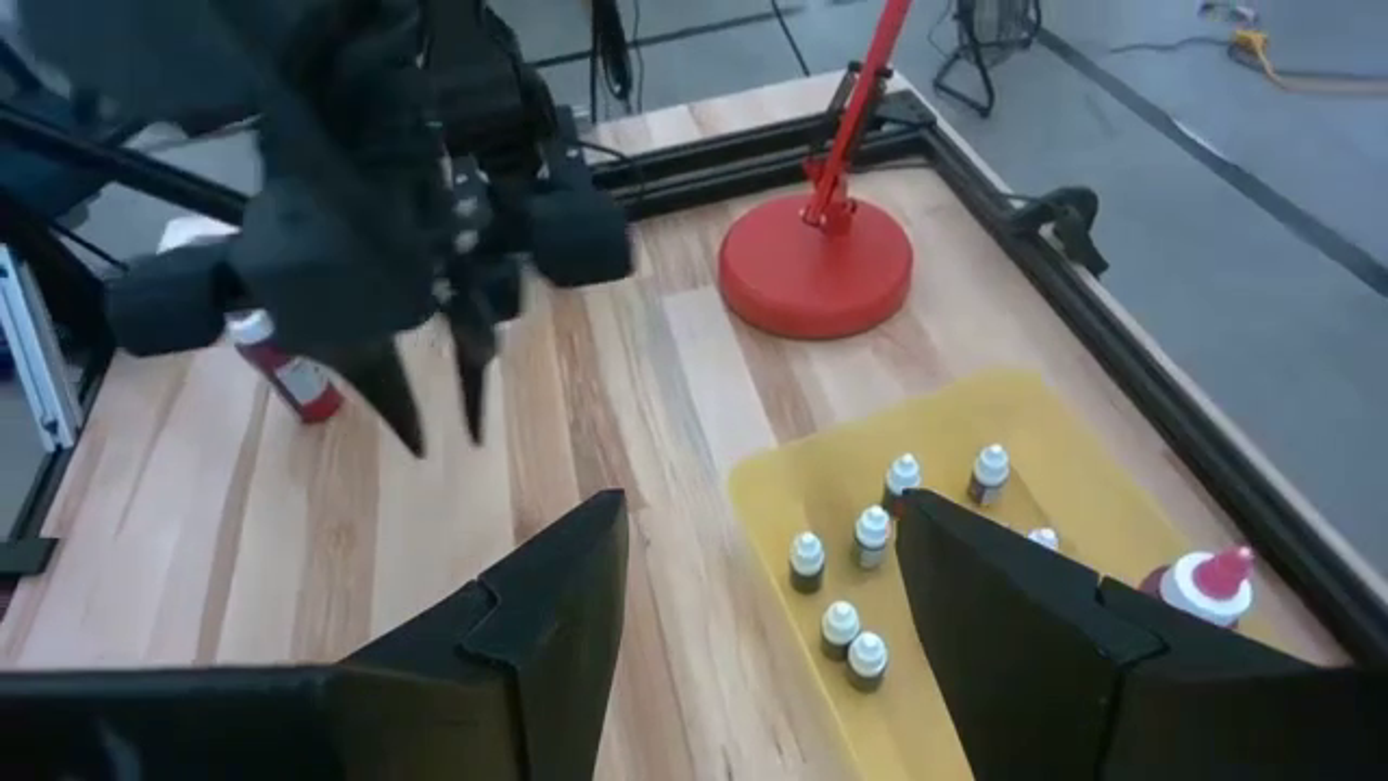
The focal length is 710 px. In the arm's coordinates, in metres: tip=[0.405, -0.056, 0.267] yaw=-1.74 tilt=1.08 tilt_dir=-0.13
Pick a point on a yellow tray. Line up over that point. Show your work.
Yellow tray: pixel (807, 484)
Spot straight below the gripper: below the picture
Error right in the picture ≈ 0.039 m
Error up in the picture ≈ 0.188 m
Picture right, in the arm's axes = (cos(yaw), sin(yaw)) = (cos(-1.74), sin(-1.74)) = (-0.168, -0.986)
Picture up, in the arm's axes = (-sin(yaw), cos(yaw)) = (0.986, -0.168)
Move = error right × picture right + error up × picture up = 0.039 × (-0.168, -0.986) + 0.188 × (0.986, -0.168) = (0.179, -0.070) m
New position = tip + move = (0.405, -0.056) + (0.179, -0.070) = (0.584, -0.126) m
Length of the move = √(0.179² + (-0.070)²) = 0.192 m
Already lined up (within 0.02 m)? 0.192 ≥ 0.02, so no
